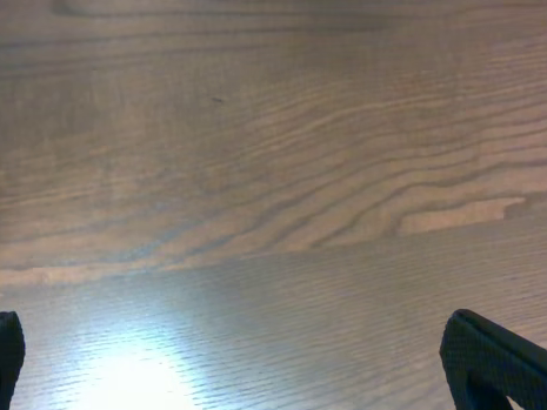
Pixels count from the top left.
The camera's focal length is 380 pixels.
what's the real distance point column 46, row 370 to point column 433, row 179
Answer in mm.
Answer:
393
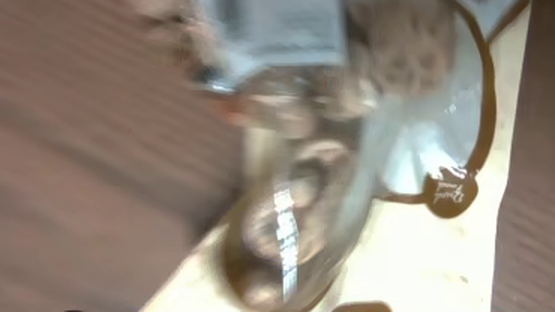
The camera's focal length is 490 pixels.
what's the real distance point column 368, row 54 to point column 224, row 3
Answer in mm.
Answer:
54
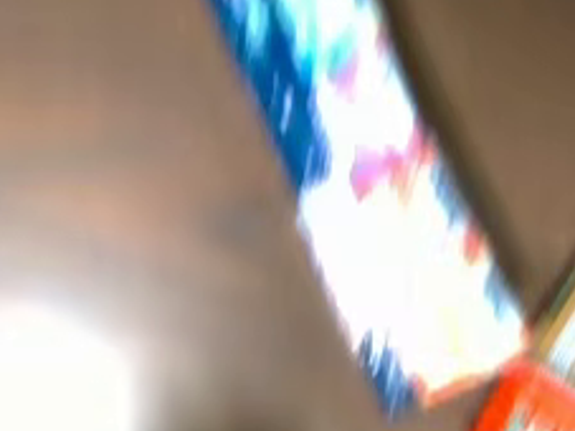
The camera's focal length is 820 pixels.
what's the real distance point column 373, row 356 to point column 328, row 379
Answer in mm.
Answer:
58
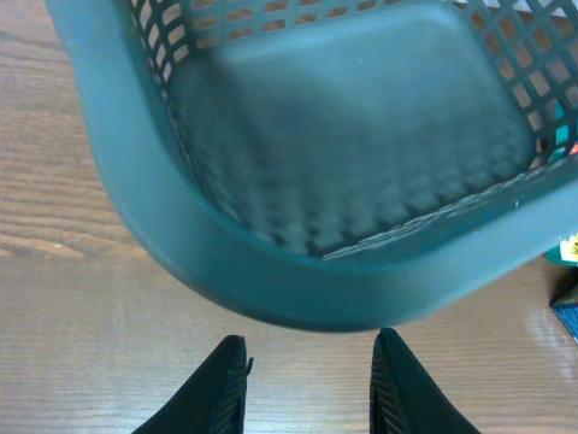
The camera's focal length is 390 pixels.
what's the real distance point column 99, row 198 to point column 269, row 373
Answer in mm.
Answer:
227
